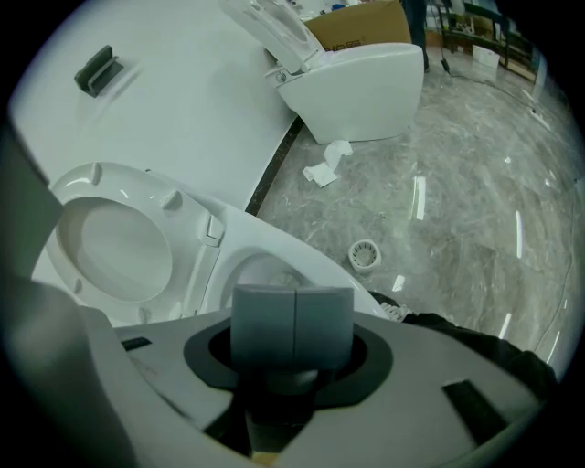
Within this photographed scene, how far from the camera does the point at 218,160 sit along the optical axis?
0.57m

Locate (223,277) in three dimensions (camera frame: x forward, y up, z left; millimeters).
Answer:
(303, -106, 164)

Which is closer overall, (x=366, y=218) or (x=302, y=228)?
(x=366, y=218)

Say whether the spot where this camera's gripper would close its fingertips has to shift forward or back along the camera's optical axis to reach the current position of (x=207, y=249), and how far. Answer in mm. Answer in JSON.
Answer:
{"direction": "forward", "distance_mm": 170}

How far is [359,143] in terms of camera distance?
0.61m

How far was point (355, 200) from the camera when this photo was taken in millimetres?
557

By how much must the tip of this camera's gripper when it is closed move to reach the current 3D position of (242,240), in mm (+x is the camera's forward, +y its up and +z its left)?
(162, 38, 93)

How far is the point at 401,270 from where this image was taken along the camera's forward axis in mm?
397

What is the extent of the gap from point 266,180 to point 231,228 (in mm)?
620

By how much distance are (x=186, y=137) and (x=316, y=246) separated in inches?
28.84

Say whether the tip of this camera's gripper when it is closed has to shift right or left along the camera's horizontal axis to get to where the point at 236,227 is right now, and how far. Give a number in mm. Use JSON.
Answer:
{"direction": "left", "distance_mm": 117}

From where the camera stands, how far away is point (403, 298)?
36.5 centimetres

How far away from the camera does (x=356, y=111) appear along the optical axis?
456 millimetres

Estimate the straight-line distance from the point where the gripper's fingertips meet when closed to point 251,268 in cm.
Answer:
27.8

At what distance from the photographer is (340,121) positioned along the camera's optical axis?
0.54m

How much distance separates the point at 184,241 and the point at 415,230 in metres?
0.70

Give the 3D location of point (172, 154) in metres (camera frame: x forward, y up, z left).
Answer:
(0.406, 0.317, 0.483)

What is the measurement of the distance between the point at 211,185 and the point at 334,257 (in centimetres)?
64.6

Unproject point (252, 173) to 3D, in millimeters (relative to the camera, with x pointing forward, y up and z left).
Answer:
(738, 346, 225)

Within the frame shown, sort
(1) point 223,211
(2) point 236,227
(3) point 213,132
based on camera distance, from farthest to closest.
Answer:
(3) point 213,132 → (1) point 223,211 → (2) point 236,227

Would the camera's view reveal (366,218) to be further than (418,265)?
Yes

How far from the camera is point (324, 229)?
59.5 cm

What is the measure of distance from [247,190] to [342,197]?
51.6 cm

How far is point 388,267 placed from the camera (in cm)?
42.4

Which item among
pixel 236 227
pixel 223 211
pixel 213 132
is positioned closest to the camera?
pixel 236 227

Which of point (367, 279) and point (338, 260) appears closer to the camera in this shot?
point (367, 279)

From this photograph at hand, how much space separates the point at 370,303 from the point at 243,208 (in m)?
0.77
